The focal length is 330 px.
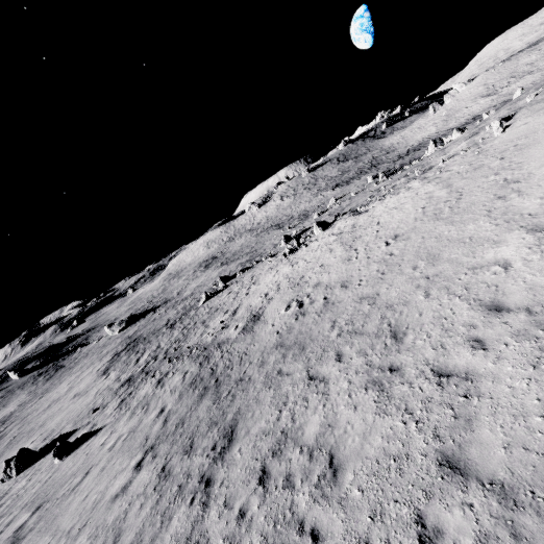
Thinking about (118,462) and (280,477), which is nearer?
(280,477)

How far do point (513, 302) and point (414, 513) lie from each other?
206 inches

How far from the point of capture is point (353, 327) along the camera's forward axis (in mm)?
11336

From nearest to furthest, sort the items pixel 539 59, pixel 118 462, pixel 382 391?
pixel 382 391 → pixel 118 462 → pixel 539 59

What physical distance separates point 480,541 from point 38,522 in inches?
630

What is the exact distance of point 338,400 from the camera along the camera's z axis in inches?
335

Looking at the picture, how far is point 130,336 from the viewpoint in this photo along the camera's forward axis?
52.7 m

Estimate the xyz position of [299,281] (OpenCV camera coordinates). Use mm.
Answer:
(1727, 680, 20682)

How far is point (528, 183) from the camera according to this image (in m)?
11.4

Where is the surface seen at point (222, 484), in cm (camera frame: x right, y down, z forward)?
(-129, 555, 836)

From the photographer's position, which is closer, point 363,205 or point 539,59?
point 363,205

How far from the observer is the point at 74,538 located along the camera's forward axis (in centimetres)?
1013

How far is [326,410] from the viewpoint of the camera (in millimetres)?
8480

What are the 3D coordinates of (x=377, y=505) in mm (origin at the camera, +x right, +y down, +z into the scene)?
(1832, 4063, 5453)

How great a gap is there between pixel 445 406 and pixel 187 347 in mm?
19938

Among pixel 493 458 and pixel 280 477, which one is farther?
pixel 280 477

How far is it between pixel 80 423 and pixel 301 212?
62.3 m

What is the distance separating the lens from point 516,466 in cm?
469

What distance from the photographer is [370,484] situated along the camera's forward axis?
5892 millimetres

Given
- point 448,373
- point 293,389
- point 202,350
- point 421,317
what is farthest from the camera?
point 202,350

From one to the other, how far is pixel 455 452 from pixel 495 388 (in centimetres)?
151

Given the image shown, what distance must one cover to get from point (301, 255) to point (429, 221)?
13.9 m

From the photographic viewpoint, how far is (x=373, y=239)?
59.5 feet
